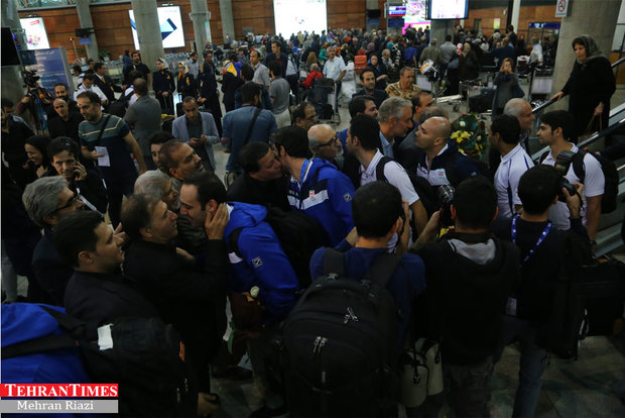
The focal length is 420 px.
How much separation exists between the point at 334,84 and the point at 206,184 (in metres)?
7.97

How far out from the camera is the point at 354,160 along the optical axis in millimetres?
3178

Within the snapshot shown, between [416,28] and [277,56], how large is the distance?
20078 mm

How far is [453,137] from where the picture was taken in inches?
144

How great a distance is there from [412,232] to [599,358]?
1.61m

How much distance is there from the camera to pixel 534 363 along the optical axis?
7.34 ft

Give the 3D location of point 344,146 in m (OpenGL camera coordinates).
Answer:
(0.29, 0.56, -3.84)

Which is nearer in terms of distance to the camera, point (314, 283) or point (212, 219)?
point (314, 283)

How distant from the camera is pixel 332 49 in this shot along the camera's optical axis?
31.3 feet

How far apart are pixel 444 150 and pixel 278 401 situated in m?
2.00

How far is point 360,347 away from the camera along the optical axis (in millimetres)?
1490

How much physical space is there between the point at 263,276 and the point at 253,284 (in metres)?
0.15

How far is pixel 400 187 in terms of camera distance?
104 inches

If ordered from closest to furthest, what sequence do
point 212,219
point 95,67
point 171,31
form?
1. point 212,219
2. point 95,67
3. point 171,31

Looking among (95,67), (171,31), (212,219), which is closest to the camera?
(212,219)

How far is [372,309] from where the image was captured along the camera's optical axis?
1554 mm

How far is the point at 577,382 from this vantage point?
2.79m

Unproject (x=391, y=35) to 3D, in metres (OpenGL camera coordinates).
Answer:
(3.51, 7.66, -18.78)

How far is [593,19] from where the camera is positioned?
6.54m

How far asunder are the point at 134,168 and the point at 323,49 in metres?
12.0

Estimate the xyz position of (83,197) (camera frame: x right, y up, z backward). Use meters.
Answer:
(-1.93, 0.10, -3.56)

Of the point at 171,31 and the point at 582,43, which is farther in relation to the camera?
the point at 171,31

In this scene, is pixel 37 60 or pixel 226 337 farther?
pixel 37 60
